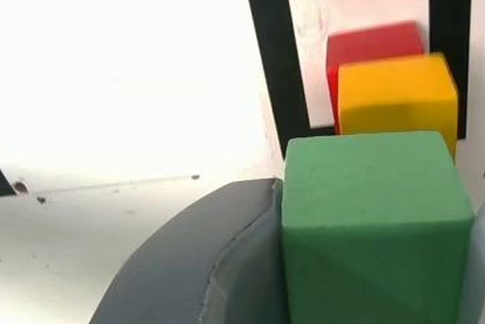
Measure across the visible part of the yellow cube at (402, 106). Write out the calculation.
Physical size ≈ 3.9 cm
Edges: (338, 106), (456, 106)
Size in pixels = 456 - 338 = 118 px
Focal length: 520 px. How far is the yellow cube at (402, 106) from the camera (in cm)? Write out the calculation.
Depth = focal length · physical size / size in pixels = 520 · 3.9 / 118 = 17.2 cm
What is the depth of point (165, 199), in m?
0.310
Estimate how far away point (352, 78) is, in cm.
19.1
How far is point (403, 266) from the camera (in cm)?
10.5
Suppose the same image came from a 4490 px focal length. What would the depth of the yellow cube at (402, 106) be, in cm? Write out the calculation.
Depth = focal length · physical size / size in pixels = 4490 · 3.9 / 118 = 148.4 cm
